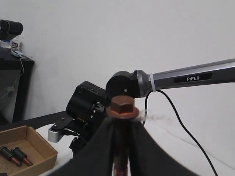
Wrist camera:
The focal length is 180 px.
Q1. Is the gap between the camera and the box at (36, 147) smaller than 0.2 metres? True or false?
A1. false

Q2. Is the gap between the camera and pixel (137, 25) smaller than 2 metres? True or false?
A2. true

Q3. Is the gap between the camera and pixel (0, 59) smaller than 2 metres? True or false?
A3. true

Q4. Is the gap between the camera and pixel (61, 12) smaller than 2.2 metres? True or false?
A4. true

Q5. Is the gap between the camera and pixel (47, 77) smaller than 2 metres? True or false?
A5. true

